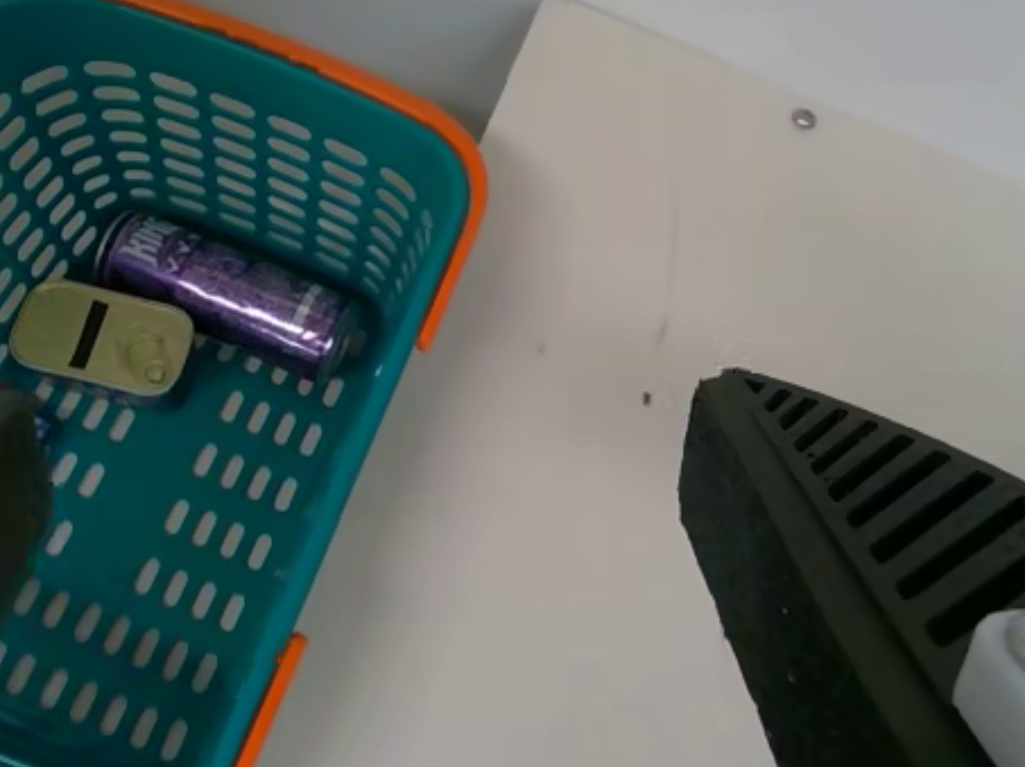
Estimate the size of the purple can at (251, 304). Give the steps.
Physical size ≈ 15.9 cm
Edges: (102, 240), (347, 345)
Apparent size = √((347 - 102)² + (345 - 240)²) = 267 px
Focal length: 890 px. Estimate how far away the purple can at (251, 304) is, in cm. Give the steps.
Distance = focal length × physical size / apparent size = 890 × 15.9 / 267 = 53.0 cm
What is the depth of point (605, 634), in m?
0.393
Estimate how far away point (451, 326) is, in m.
0.440
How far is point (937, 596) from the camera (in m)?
0.075
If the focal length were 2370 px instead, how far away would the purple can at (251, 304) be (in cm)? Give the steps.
Distance = focal length × physical size / apparent size = 2370 × 15.9 / 267 = 141.1 cm
